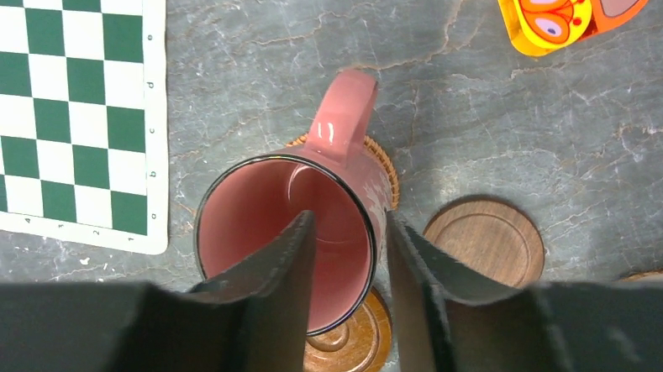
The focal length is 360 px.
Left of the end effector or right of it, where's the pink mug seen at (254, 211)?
Left.
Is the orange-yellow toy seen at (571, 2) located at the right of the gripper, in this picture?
Yes.
